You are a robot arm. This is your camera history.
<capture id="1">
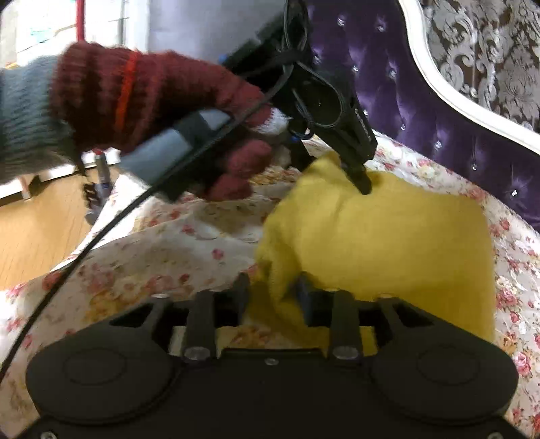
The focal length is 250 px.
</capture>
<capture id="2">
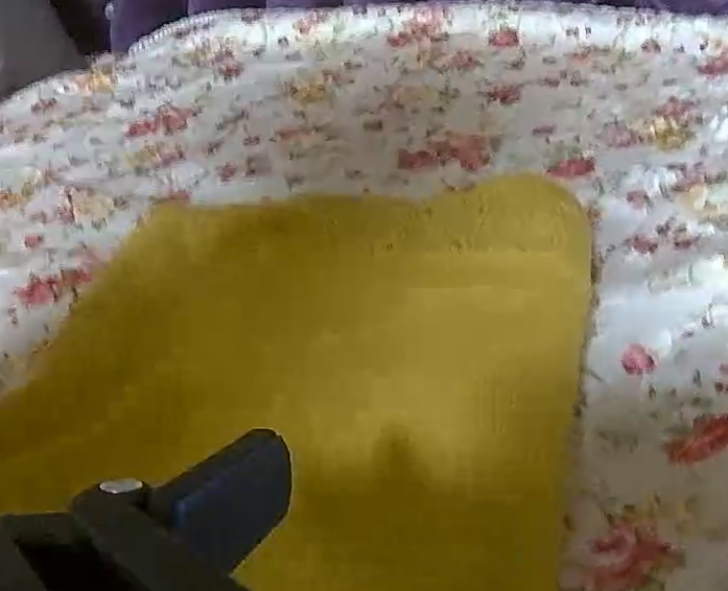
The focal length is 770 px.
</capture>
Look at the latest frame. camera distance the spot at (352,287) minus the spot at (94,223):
-0.109 meters.
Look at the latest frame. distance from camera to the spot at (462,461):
0.236 meters.
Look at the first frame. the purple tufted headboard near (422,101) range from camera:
0.415 meters.
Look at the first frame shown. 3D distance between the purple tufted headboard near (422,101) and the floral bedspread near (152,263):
0.546 meters.
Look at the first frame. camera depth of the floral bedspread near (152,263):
0.149 meters.
